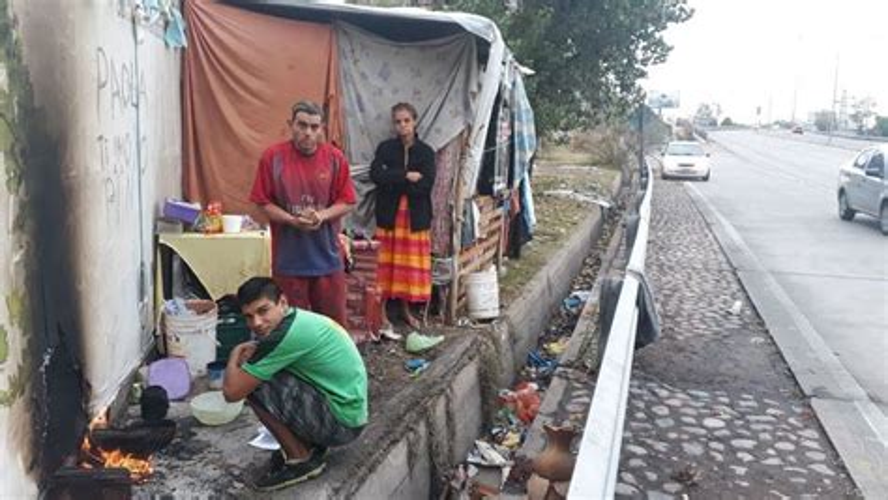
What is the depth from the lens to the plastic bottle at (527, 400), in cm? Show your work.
Edge pixels: (528, 382), (526, 423)
Actual size across the line of sight ≈ 31.4 cm
Size in the image = √((528 − 526)² + (423 − 382)²) = 41 px
Focal length ≈ 800 px
Distance = focal length × actual size / size in the image = 800 × 31.4 / 41 = 612.7 cm
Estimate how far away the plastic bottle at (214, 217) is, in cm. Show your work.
Edge pixels: (212, 201), (213, 233)
Actual size across the line of sight ≈ 23.2 cm
Size in the image = √((213 − 212)² + (233 − 201)²) = 32 px
Distance = focal length × actual size / size in the image = 800 × 23.2 / 32 = 580.0 cm
